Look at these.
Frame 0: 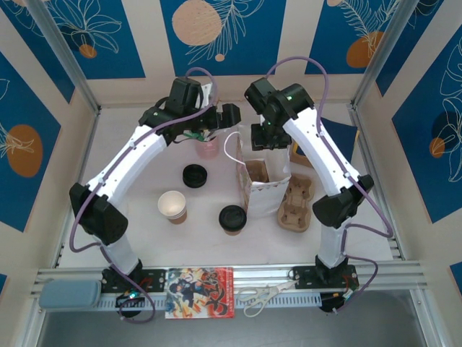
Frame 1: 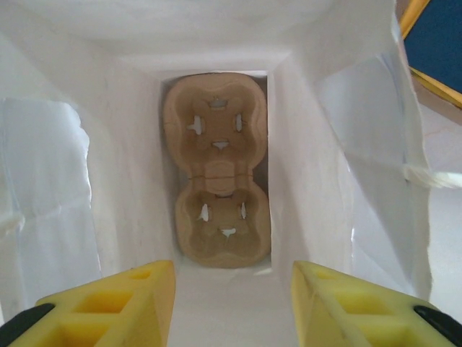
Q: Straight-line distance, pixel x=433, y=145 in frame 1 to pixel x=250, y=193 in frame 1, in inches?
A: 9.0 inches.
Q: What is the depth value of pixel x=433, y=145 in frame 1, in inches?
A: 13.3 inches.
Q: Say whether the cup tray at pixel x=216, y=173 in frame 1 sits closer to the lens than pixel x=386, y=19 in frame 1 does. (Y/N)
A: N.
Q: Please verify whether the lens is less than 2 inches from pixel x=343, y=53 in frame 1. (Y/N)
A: N.
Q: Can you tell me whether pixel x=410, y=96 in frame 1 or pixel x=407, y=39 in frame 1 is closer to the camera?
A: Pixel x=410, y=96 in frame 1.
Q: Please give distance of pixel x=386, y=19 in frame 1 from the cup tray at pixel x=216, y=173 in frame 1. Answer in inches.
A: 9.3 inches.
